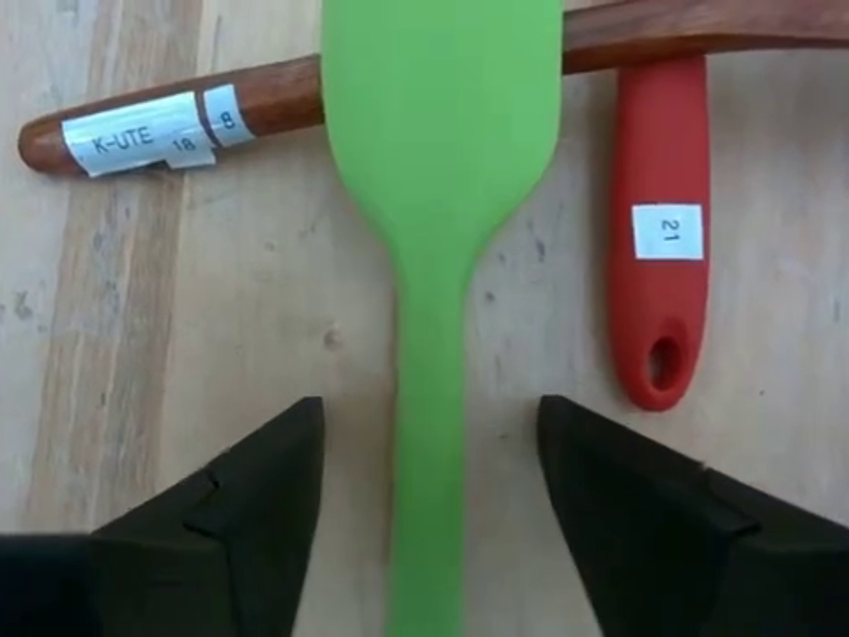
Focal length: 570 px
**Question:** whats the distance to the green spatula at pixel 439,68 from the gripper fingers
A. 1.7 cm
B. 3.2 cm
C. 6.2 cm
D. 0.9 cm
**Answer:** C. 6.2 cm

